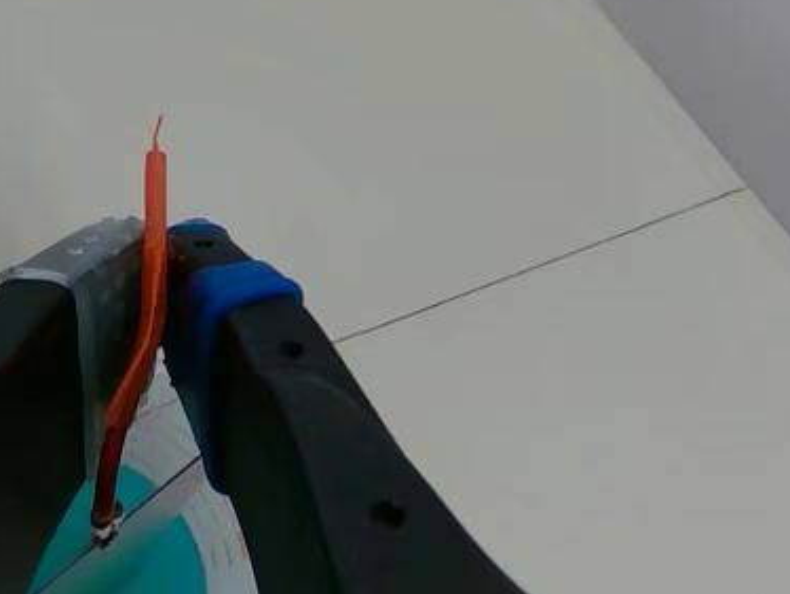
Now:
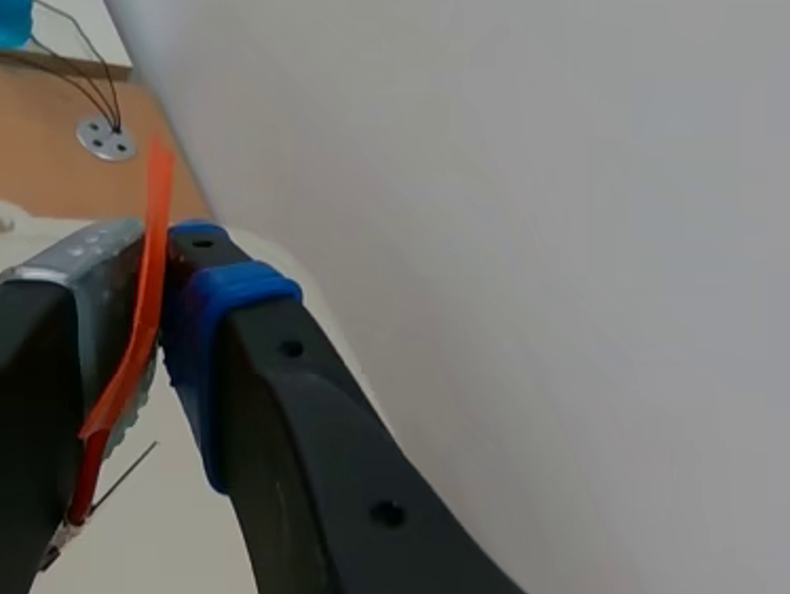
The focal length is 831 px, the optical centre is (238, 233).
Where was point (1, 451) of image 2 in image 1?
on the gripper
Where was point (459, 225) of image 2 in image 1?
out of view
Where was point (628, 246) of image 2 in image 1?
out of view
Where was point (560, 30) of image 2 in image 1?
out of view
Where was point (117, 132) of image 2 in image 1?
out of view
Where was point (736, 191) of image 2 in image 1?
out of view
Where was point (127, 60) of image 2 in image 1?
out of view
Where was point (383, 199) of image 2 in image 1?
out of view
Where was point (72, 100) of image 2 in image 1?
out of view
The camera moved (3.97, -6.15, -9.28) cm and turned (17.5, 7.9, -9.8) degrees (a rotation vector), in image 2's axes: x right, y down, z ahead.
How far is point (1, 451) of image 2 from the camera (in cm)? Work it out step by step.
Same point in image 1: it moves with the camera, so can't triangulate
Depth ≈ 8.5 cm
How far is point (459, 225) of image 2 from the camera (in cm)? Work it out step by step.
Same point in image 1: out of view, so can't triangulate
Depth ≈ 67.6 cm
